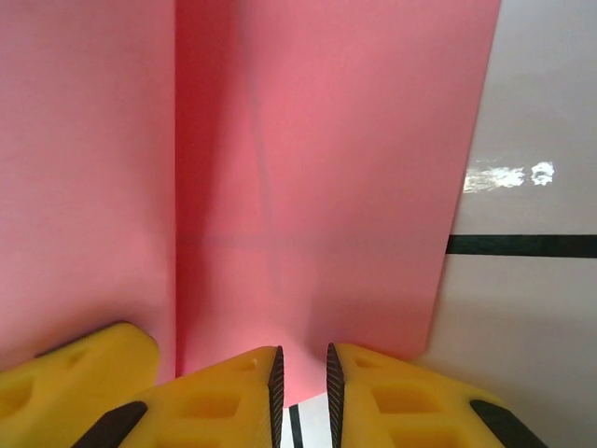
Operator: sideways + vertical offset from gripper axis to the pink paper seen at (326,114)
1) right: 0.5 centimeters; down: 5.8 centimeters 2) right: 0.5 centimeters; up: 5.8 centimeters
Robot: 2
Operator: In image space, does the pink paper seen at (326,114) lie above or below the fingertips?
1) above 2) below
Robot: 1
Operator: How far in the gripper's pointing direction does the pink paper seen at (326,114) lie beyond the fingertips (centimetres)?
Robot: 2.1 centimeters
